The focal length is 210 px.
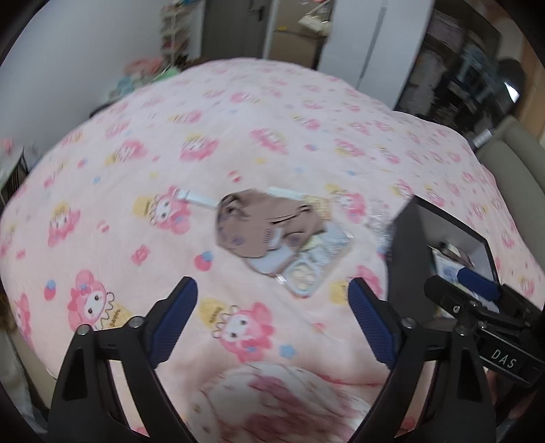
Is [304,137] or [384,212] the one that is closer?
[384,212]

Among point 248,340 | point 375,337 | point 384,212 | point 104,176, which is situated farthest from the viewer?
point 384,212

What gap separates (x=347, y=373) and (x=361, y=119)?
32.33 inches

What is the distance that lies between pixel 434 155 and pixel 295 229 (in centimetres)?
86.3

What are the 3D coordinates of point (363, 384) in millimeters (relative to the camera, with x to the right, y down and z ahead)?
(130, 228, 207)

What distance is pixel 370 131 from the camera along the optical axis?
652 millimetres

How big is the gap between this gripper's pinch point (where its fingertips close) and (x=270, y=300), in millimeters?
154

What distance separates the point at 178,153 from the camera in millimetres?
388

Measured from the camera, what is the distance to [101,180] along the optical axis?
306mm

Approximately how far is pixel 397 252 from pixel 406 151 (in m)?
0.528

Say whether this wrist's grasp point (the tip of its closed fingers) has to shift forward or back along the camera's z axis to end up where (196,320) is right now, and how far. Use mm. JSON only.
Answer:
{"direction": "forward", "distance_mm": 102}

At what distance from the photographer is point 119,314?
0.198 m

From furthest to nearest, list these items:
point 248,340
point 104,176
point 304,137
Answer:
point 304,137
point 104,176
point 248,340

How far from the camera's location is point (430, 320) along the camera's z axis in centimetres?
18.5

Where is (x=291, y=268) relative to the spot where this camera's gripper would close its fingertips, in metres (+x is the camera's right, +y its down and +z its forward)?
(0.031, 0.032, 0.175)

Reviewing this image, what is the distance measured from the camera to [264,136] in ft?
1.446

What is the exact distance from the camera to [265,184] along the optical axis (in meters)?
0.390

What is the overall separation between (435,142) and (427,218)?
0.815 metres

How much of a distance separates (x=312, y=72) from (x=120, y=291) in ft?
4.041

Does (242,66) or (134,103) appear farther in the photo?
(242,66)

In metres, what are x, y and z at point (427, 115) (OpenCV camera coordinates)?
(1.484, -1.019, 1.381)

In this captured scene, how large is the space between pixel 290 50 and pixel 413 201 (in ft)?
6.342

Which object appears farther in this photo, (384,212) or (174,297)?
(384,212)

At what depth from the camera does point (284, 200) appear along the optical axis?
0.373 metres

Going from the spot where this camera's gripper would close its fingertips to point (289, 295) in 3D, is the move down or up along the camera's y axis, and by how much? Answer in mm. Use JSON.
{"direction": "down", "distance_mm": 66}

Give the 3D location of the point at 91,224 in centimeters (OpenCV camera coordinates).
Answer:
(-29.6, 0.2, 25.0)

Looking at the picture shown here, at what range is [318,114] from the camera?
64.4 centimetres
